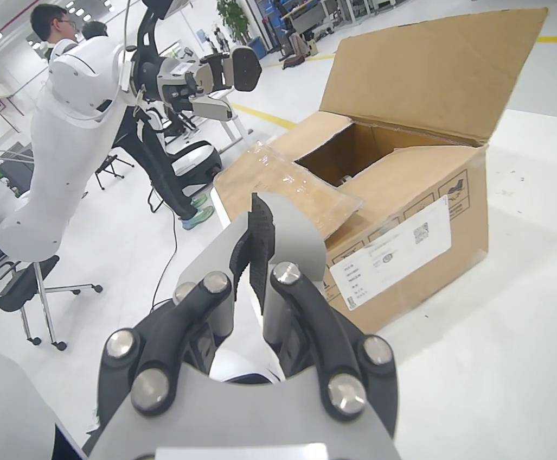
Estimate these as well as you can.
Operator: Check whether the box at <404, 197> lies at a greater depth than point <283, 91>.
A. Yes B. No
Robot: B
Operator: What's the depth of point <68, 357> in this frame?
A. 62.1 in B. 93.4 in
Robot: A
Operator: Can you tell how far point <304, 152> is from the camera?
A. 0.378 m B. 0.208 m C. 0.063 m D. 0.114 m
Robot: A
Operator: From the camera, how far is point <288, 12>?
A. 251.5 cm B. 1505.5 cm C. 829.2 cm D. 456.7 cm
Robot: D
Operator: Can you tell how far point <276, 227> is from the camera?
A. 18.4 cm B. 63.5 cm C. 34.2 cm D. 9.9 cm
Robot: D
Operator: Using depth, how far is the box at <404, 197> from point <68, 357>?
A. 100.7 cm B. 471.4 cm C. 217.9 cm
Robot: C
